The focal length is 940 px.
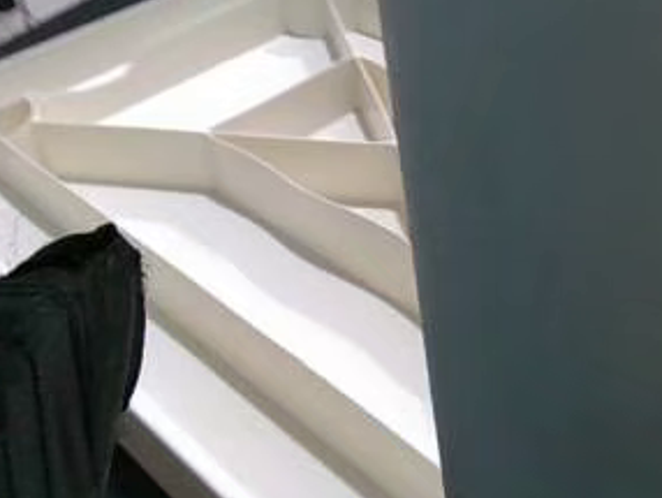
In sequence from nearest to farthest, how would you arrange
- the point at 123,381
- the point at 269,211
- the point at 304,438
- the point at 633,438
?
the point at 633,438
the point at 123,381
the point at 304,438
the point at 269,211

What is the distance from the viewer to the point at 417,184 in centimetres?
6.7

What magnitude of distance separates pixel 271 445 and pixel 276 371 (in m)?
0.026

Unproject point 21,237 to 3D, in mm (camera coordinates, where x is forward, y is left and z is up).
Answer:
(406, 135, 6)

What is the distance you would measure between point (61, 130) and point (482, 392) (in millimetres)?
404

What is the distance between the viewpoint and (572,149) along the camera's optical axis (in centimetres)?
5.5

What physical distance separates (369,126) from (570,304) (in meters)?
0.380

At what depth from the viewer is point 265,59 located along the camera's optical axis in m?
0.522

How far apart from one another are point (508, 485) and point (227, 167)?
0.351 metres

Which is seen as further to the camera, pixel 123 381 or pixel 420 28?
pixel 123 381

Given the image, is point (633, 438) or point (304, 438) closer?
point (633, 438)

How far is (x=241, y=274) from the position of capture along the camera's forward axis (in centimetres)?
36.3

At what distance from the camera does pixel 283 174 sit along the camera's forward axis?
41.0 centimetres

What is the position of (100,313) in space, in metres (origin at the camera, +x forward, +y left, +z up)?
(0.091, 0.022, -0.006)

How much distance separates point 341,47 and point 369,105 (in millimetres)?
77

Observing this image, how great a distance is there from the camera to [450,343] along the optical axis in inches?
2.71

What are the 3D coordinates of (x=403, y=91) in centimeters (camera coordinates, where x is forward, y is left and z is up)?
(6.5, -0.5, 1.1)

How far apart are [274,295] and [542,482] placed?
28.5 cm

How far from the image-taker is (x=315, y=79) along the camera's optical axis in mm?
444

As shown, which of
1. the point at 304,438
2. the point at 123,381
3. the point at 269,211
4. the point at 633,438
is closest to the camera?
the point at 633,438

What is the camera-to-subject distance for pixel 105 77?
0.510 metres

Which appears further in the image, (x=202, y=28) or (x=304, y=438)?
(x=202, y=28)

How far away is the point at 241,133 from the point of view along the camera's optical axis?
1.373 feet
